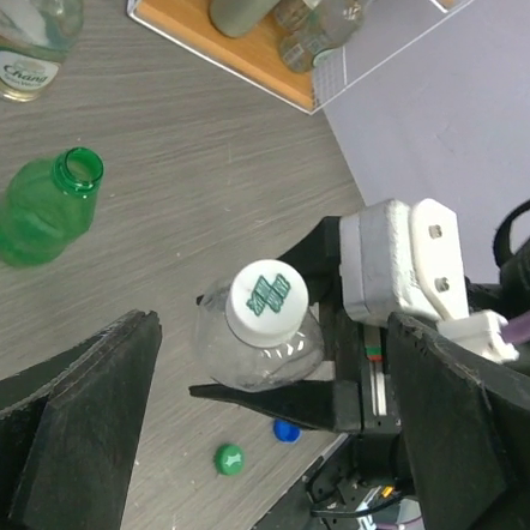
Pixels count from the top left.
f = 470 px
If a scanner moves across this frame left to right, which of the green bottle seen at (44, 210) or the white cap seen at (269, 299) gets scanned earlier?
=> the green bottle
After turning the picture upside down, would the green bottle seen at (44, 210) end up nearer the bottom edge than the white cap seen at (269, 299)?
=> yes
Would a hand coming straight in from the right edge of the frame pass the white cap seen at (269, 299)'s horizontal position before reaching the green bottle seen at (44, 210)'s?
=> yes
